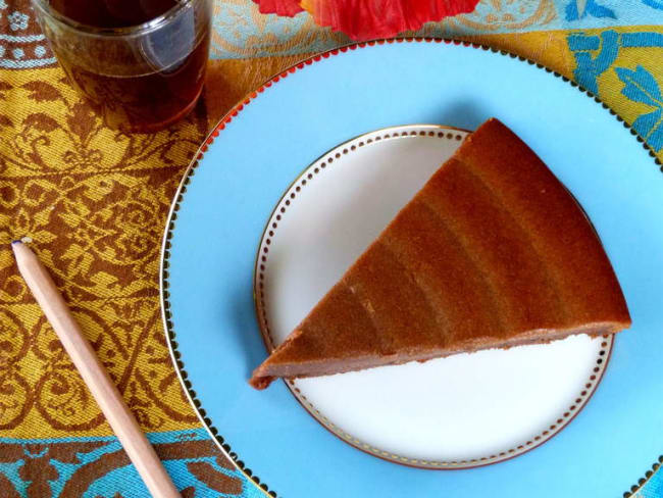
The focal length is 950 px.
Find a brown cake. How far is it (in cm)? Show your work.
Position in the image: (464, 272)
Edge pixels: (253, 374), (583, 217)
Apparent size = √((583 - 253)² + (374 - 217)²) = 365 px
Physical size ≈ 11.6 cm
Depth = focal length × physical size / apparent size = 950 × 11.6 / 365 = 30.2 cm
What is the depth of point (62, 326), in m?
0.31
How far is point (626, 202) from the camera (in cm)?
31.8
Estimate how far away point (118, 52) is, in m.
0.29
